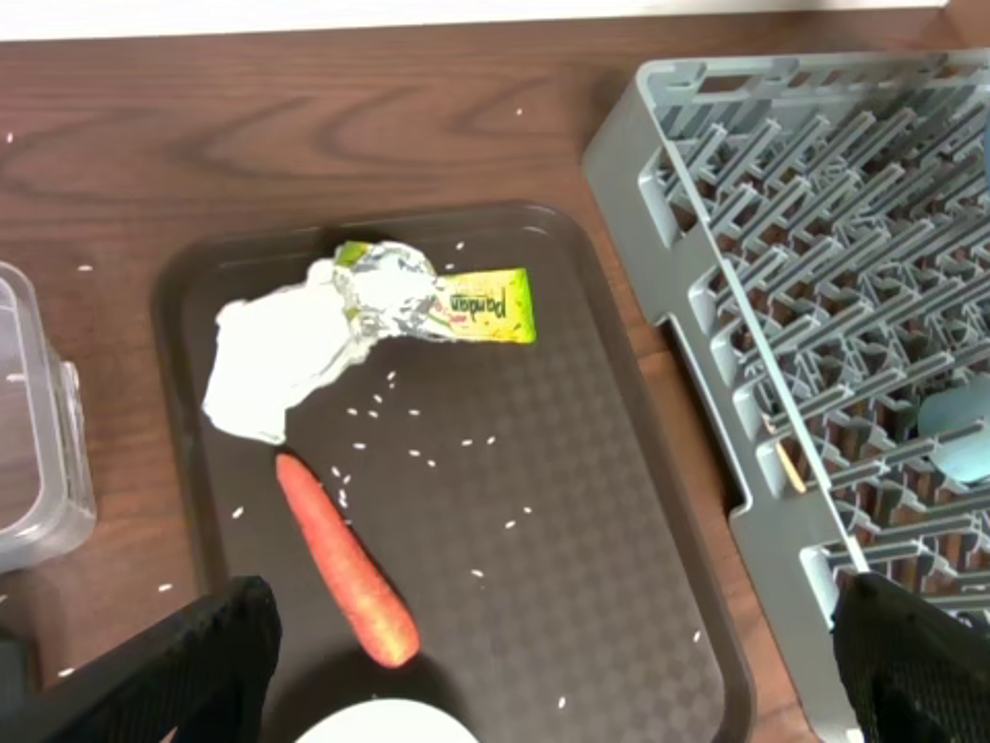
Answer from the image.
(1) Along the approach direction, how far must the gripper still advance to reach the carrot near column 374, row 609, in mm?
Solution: 199 mm
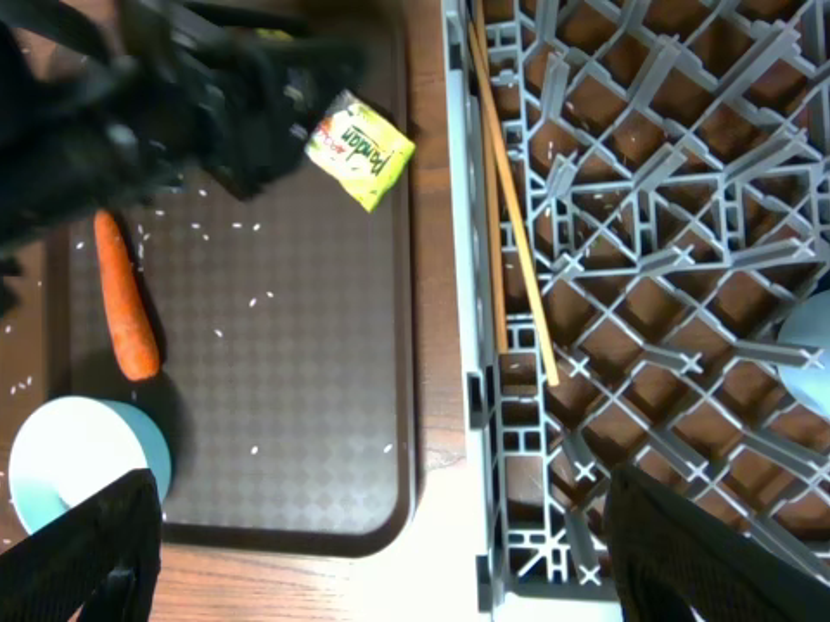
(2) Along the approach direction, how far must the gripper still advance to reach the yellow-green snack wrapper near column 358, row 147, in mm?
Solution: 323 mm
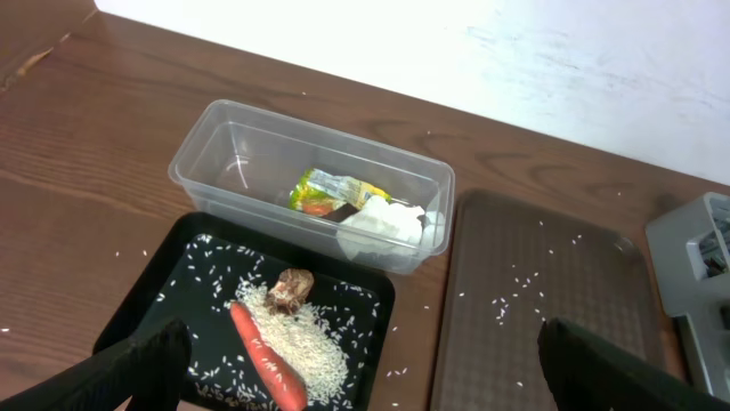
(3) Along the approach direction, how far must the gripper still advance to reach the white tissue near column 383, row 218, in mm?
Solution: 357 mm
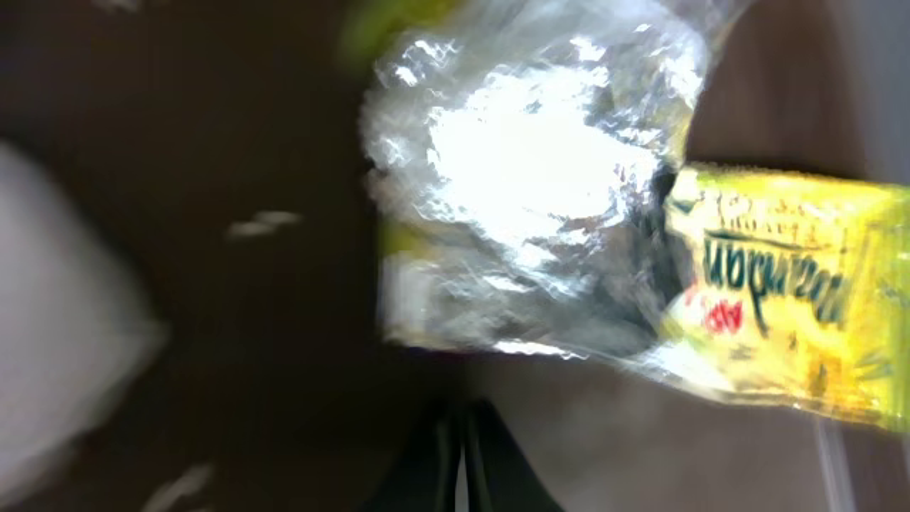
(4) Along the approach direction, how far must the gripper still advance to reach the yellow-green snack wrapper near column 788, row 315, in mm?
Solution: 19 mm
